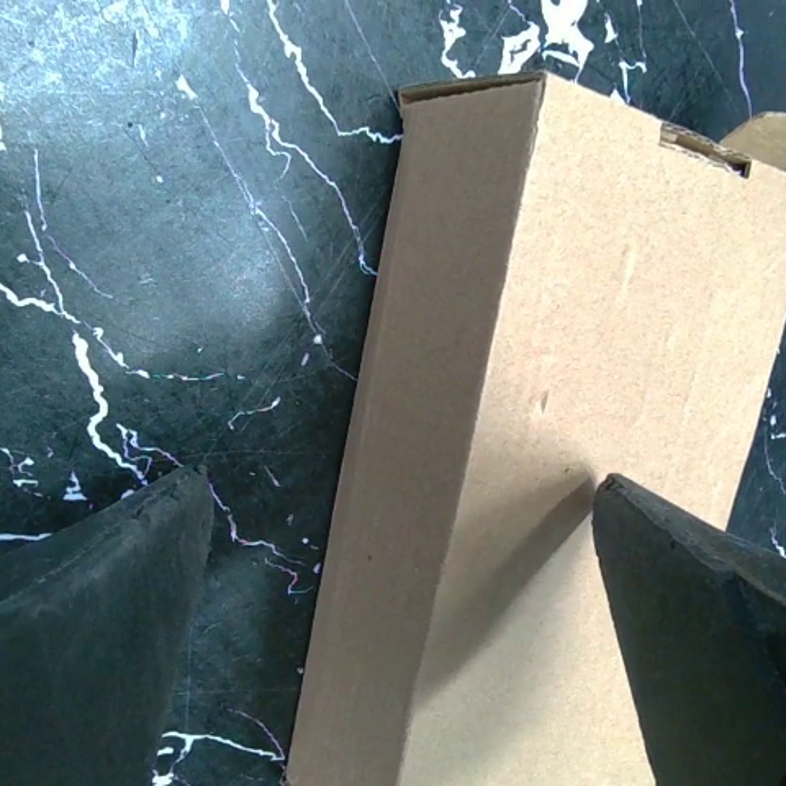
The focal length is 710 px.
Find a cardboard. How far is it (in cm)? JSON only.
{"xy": [595, 252], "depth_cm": 13.4}
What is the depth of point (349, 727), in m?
0.16
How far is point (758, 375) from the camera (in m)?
0.17
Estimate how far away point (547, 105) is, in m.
0.12
